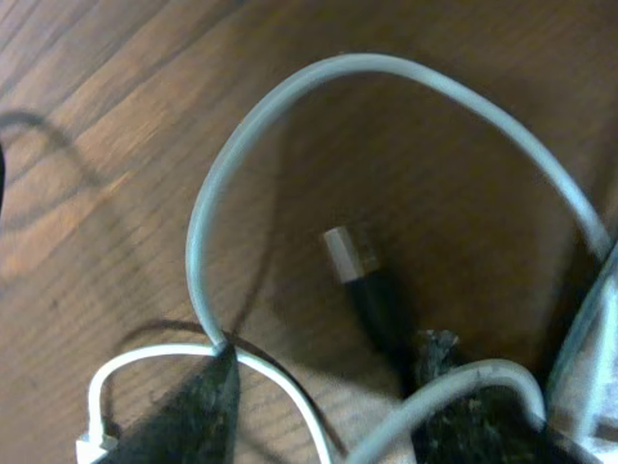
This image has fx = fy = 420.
- Order the spot at pixel 245,257 and the spot at pixel 3,263 by distance to the camera: which is closest?
A. the spot at pixel 245,257
B. the spot at pixel 3,263
- A. the spot at pixel 245,257
- Nearer to camera: the spot at pixel 386,201, or the spot at pixel 76,36?
A. the spot at pixel 386,201
B. the spot at pixel 76,36
- A. the spot at pixel 386,201
- So how far away from us is the spot at pixel 527,304 in this picture?
A. 92 mm
B. 16 mm
C. 51 mm
D. 29 mm
- A. 92 mm
- Depth of the spot at pixel 383,383 from the viewer?
A. 45 mm
B. 70 mm
C. 167 mm
D. 108 mm
- D. 108 mm
- How far into the scene is the spot at pixel 520,343, counting from the camera?
A. 198 mm
B. 93 mm
- B. 93 mm
- Estimate the real-world distance between the spot at pixel 3,263 and the spot at pixel 386,201.
A. 231 mm
B. 108 mm
C. 158 mm
D. 339 mm
- C. 158 mm
